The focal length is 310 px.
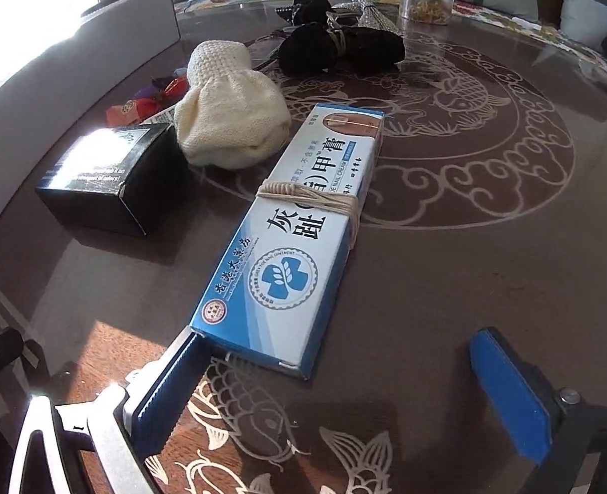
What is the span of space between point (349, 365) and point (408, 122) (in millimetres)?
159

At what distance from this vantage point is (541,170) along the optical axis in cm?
15.5

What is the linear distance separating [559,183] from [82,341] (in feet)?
0.961

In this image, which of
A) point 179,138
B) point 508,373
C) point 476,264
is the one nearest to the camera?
point 508,373

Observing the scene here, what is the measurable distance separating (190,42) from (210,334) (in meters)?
0.423

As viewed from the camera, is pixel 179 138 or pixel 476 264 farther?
pixel 179 138

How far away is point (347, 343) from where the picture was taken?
0.371 ft

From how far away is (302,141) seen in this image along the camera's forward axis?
0.476ft

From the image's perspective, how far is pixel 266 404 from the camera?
103 millimetres

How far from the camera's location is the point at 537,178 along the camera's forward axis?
5.92 inches

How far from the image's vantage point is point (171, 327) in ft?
0.403

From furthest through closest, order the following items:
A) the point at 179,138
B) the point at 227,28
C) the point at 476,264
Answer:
the point at 227,28
the point at 179,138
the point at 476,264

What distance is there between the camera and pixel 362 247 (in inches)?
5.35

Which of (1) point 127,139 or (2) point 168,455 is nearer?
(2) point 168,455

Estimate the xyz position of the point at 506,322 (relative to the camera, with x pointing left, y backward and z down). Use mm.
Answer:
(-85, -108, 33)

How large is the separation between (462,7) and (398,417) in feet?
3.717

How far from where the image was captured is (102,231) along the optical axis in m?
0.159

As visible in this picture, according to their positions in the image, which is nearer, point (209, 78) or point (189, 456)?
point (189, 456)

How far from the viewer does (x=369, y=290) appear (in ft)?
0.407

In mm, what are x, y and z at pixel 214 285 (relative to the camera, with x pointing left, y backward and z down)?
(31, -104, 13)

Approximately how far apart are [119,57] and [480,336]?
0.439 m

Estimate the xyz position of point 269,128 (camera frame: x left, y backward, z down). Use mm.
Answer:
(18, -143, -58)

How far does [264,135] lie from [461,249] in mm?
109
